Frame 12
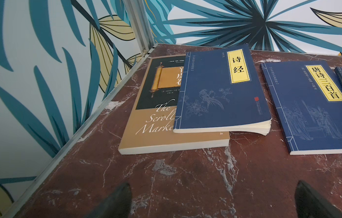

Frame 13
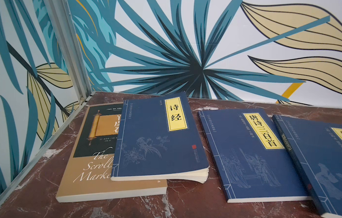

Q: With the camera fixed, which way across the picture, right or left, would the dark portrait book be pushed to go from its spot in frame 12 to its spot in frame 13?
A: Left.
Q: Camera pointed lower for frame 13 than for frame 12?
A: No.
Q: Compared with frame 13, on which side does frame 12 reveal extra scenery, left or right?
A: Left.
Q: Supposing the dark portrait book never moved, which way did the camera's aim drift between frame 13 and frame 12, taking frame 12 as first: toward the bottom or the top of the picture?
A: The top.
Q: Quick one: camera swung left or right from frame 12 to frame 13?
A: Right.
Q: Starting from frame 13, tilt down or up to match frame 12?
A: Down.
